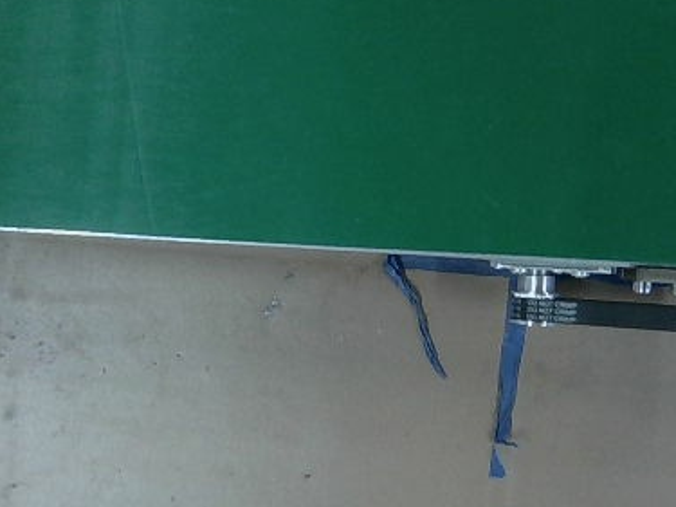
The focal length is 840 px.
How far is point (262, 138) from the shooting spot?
34.2cm

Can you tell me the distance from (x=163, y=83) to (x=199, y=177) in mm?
41

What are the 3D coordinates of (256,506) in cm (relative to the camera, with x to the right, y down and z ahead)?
(-4.0, 12.6, 41.1)

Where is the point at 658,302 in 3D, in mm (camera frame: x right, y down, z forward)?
(136, 21, 354)

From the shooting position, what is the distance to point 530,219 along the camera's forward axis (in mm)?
332

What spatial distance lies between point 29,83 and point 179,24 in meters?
0.07

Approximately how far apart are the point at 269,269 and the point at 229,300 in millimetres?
25

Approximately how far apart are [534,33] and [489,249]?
0.285 ft

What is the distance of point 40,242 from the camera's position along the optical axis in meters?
0.42

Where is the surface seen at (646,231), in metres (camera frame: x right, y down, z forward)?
(0.121, -0.008, 0.329)

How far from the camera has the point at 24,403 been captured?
1.372 feet

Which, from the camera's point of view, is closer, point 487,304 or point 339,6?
point 339,6

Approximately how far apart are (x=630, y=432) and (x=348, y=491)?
140mm

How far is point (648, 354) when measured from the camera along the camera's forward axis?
0.40 m

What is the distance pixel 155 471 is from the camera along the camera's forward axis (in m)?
0.41

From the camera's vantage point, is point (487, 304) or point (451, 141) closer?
point (451, 141)

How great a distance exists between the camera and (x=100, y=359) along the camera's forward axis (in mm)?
416

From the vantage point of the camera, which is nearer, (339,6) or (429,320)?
(339,6)

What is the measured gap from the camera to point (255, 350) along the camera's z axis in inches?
16.21

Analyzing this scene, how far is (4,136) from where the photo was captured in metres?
0.35

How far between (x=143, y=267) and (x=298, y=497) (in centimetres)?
13.7
